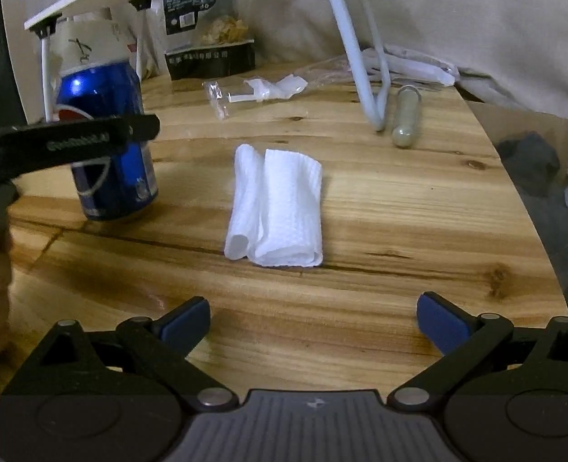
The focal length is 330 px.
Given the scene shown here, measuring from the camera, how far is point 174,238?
21.6cm

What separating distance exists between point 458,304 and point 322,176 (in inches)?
5.12

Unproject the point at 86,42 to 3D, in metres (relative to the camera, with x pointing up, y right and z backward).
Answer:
(0.392, -0.432, -0.540)

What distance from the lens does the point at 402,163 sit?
264 millimetres

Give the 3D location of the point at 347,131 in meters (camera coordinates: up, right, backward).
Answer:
(0.101, 0.064, -0.326)

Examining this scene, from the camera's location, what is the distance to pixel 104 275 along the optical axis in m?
0.194

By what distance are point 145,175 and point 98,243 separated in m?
0.065

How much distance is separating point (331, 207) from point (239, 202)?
6.4 cm

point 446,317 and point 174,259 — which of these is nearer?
point 446,317

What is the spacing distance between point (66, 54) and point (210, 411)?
72.4 centimetres

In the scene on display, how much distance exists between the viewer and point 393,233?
0.651ft

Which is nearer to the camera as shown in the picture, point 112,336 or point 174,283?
point 112,336

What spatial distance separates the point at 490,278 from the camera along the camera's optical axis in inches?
6.23

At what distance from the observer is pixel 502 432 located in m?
0.040

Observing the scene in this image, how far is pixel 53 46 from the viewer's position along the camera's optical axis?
47.7 cm

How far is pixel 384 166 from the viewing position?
0.866 feet

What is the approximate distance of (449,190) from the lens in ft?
0.751

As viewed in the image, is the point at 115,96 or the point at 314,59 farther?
the point at 314,59

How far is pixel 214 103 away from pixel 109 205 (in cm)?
23.1

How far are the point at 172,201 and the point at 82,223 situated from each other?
0.280 ft

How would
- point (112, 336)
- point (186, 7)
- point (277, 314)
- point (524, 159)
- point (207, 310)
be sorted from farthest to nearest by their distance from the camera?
point (186, 7) → point (524, 159) → point (277, 314) → point (207, 310) → point (112, 336)

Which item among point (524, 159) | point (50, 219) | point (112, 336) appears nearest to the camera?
point (112, 336)

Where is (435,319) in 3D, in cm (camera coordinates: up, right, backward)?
(-3.3, 5.4, -11.0)
